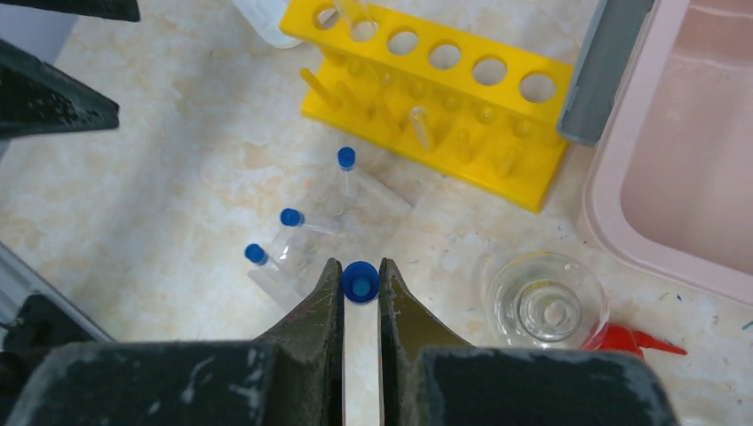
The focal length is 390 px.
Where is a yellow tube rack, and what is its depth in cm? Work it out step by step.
Position in the image: (463, 126)
Edges: (281, 24), (567, 145)
Apparent span = √((567 − 281)² + (145 − 24)²) = 311 px
Actual span ≈ 24.0 cm
Depth = focal length × actual span ÷ apparent span = 390 × 24.0 ÷ 311 = 30.1 cm
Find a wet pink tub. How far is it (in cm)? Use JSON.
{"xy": [668, 199], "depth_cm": 28.7}
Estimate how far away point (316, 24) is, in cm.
28.5
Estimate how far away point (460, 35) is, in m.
0.252
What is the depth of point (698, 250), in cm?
27.8
